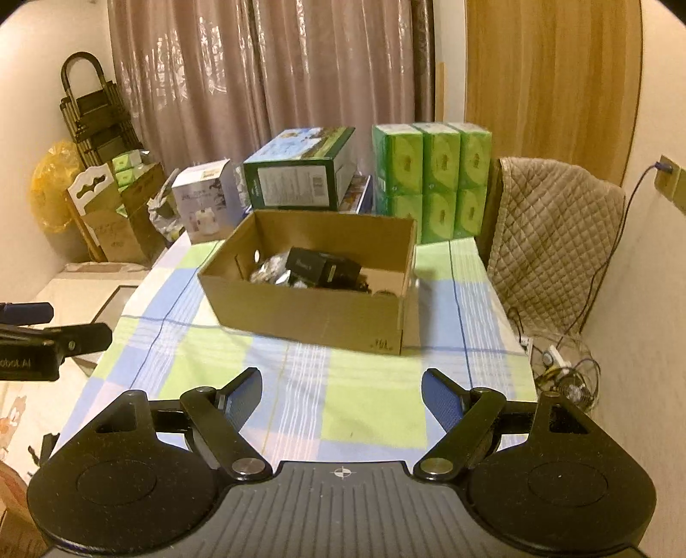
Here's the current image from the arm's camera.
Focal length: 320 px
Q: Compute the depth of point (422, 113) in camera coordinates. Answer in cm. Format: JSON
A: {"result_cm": 131.1}
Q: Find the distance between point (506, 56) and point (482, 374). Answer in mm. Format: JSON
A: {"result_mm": 682}
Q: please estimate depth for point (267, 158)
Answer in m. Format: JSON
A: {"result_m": 0.623}
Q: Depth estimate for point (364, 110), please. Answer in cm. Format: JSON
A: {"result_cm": 138.5}
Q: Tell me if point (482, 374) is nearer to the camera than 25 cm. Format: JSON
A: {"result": false}
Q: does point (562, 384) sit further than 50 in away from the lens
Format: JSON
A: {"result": false}
